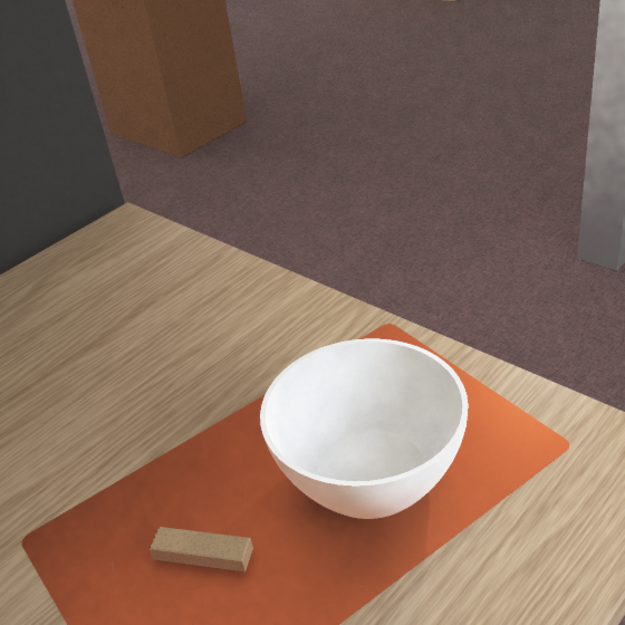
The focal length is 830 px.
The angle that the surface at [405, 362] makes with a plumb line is 12 deg.
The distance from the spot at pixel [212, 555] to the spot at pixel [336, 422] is 5.5 inches.
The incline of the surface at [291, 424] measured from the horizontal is 66 deg.
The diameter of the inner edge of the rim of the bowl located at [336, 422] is 5.2 inches.
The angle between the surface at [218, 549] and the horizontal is 0 deg.
